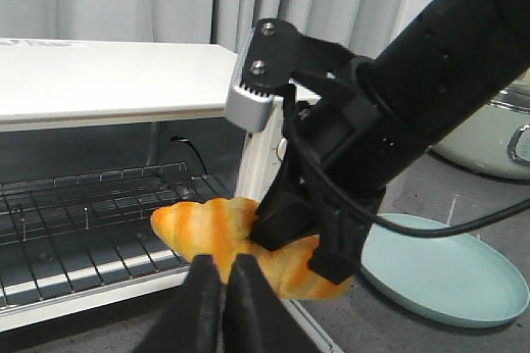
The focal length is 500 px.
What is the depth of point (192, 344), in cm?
7.1
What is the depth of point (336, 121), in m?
0.274
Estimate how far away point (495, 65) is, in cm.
22.8
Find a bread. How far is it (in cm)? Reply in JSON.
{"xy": [215, 227], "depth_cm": 34.7}
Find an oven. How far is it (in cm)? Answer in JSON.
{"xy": [110, 133], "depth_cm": 63.6}
